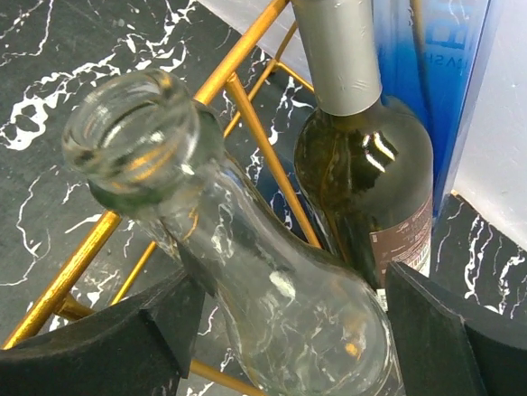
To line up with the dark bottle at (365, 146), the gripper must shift right.
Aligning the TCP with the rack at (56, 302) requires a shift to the left.
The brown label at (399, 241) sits 3.5 in from the gripper's fingertips.
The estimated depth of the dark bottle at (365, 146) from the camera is 7.0 in.
